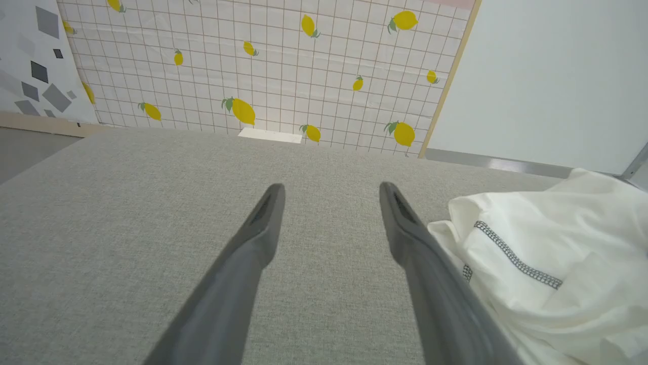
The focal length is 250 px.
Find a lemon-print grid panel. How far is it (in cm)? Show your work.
Pixel: (263, 66)
Endpoints: (81, 78), (446, 78)
Span in pixels = 446 − 81 = 365 px
Actual span ≈ 126.5 cm
Distance from the camera = focal length × actual span ÷ span in pixels = 250 × 126.5 ÷ 365 = 86.6 cm
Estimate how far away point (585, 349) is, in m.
0.16
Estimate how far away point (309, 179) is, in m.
0.32
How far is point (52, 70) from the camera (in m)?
0.83
